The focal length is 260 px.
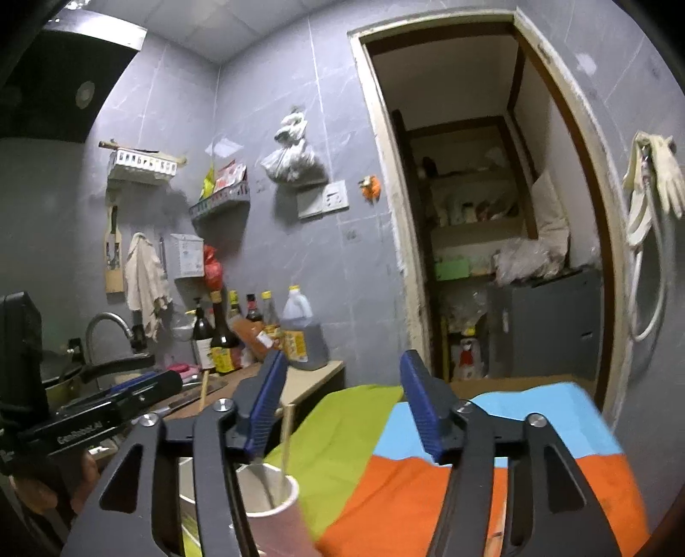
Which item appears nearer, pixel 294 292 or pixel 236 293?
pixel 294 292

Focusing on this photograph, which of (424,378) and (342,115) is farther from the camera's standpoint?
(342,115)

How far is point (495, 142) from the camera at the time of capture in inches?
62.53

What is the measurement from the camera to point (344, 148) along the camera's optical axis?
0.755 meters

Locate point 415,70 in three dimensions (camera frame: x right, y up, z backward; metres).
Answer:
(0.506, 1.434, -1.259)

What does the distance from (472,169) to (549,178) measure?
0.720 meters

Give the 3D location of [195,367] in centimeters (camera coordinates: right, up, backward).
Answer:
(-51.3, -29.1, -80.6)

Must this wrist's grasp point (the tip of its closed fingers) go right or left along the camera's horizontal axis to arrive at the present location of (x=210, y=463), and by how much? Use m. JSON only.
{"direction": "left", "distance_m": 0.038}

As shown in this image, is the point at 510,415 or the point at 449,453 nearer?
the point at 449,453

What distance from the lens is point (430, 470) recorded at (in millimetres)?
253

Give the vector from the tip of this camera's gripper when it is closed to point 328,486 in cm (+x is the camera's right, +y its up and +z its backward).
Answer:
(-1.6, -21.3, -12.8)

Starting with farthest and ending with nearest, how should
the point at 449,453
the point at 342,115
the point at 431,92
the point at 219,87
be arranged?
1. the point at 431,92
2. the point at 219,87
3. the point at 342,115
4. the point at 449,453

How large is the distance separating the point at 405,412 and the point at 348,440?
0.112 metres

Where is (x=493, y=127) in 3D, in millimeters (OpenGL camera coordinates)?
(1227, 1260, -1551)

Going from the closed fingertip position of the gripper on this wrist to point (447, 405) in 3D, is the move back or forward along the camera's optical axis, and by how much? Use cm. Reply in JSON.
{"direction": "back", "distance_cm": 4.4}

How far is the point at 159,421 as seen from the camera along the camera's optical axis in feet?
0.225

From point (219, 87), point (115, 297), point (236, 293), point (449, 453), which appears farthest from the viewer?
point (219, 87)

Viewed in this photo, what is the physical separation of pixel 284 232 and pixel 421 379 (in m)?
0.823

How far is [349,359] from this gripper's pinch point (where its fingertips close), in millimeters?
701

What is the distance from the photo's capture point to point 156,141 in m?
0.738

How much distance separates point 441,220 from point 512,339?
3.894 ft

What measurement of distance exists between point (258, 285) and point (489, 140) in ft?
6.579

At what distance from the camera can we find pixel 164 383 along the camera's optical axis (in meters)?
0.136

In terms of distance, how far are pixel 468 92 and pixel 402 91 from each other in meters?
0.527

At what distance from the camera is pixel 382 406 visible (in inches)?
17.33

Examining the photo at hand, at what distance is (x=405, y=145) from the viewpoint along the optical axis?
1.433 m

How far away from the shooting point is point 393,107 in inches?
67.81
